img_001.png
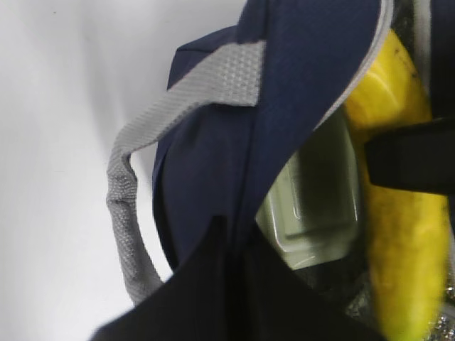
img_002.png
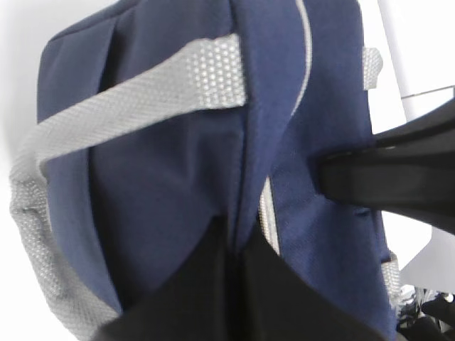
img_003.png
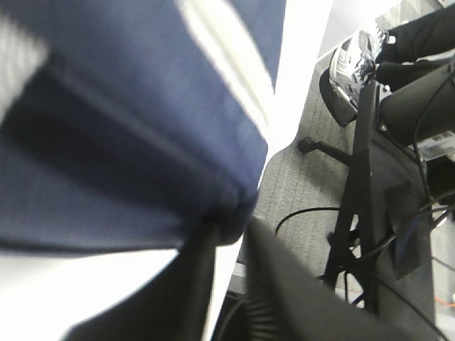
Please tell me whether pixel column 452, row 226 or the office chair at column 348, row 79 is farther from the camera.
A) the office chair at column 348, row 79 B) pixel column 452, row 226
B)
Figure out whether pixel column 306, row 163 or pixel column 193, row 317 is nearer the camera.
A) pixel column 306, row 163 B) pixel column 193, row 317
B)
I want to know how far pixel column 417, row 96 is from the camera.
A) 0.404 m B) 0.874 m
A)
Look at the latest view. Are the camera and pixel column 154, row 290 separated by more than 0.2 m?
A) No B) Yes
A)
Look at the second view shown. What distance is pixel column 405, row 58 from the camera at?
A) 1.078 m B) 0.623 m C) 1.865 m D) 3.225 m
B)
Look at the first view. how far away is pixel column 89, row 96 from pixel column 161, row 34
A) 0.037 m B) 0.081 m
B)
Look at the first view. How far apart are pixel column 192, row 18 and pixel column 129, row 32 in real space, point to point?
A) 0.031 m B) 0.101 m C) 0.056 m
C)
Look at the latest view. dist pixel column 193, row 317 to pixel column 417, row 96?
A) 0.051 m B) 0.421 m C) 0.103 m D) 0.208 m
B)
